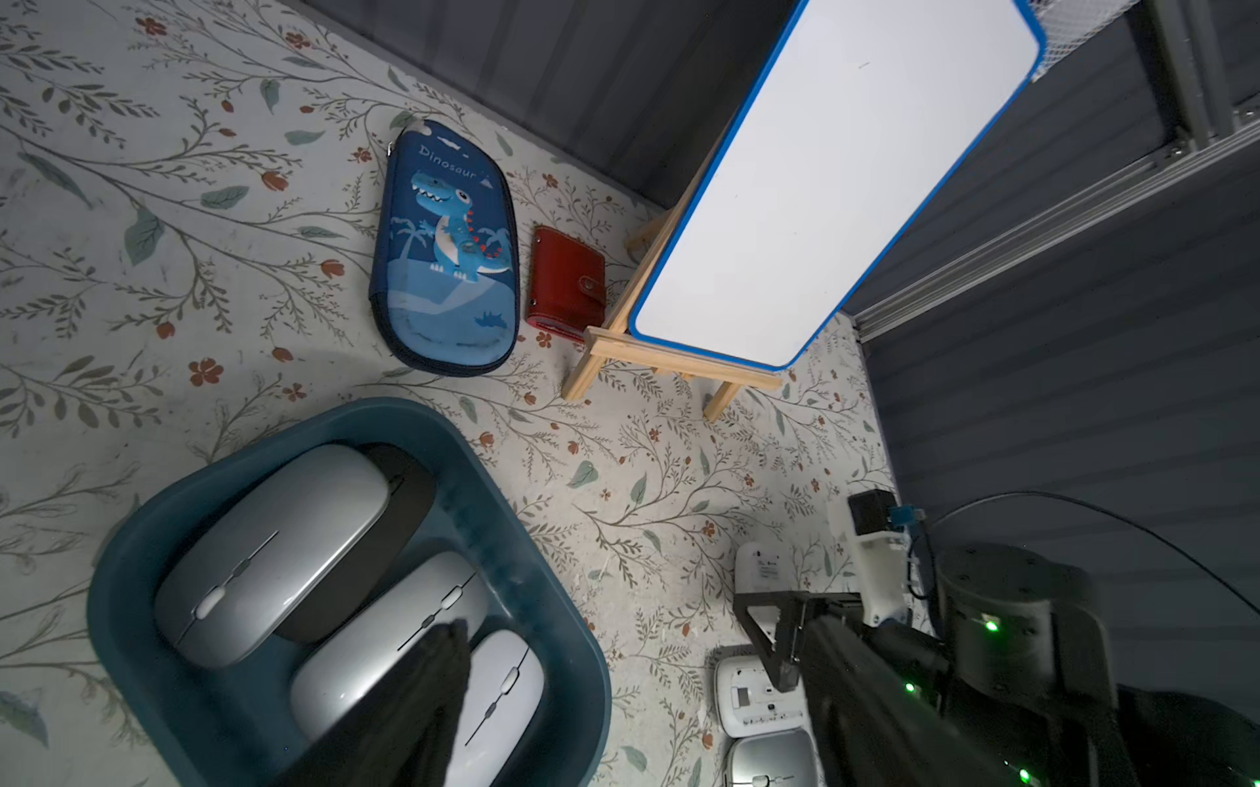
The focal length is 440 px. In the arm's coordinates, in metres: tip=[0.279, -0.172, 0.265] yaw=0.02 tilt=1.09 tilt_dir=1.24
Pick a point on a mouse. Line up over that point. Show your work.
Mouse: at (282, 536)
Where the gripper would land: (410, 652)
Offset right in the image ~ -0.081 m
Offset up in the image ~ 0.048 m
Image right, in the arm's axes = (cos(yaw), sin(yaw)) = (cos(0.02), sin(0.02)) = (1.000, 0.020)
Image up, in the arm's axes = (-sin(yaw), cos(yaw)) = (-0.020, 1.000)
Move = offset right * image right + offset up * image up = -0.081 * (1.000, 0.020) + 0.048 * (-0.020, 1.000) = (-0.082, 0.046) m
Target = tip + move = (0.279, -0.172) + (-0.082, 0.046) = (0.197, -0.126) m
Length of the move = sqrt((-0.082)**2 + 0.046**2) = 0.094 m
Lined up to begin with (within 0.02 m)? 0.094 >= 0.02, so no
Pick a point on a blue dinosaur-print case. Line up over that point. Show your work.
Blue dinosaur-print case: at (443, 290)
Where the gripper would land: (410, 652)
Offset right in the image ~ -0.035 m (measured parallel to the ground, though from here the point appears right of the landing spot)
Offset up in the image ~ 0.228 m
Image right, in the arm's axes = (cos(yaw), sin(yaw)) = (cos(0.02), sin(0.02)) = (1.000, 0.020)
Image up, in the arm's axes = (-sin(yaw), cos(yaw)) = (-0.020, 1.000)
Move = offset right * image right + offset up * image up = -0.035 * (1.000, 0.020) + 0.228 * (-0.020, 1.000) = (-0.040, 0.227) m
Target = tip + move = (0.279, -0.172) + (-0.040, 0.227) = (0.239, 0.055) m
Length of the move = sqrt((-0.040)**2 + 0.227**2) = 0.230 m
Lined up to begin with (within 0.02 m)? 0.230 >= 0.02, so no
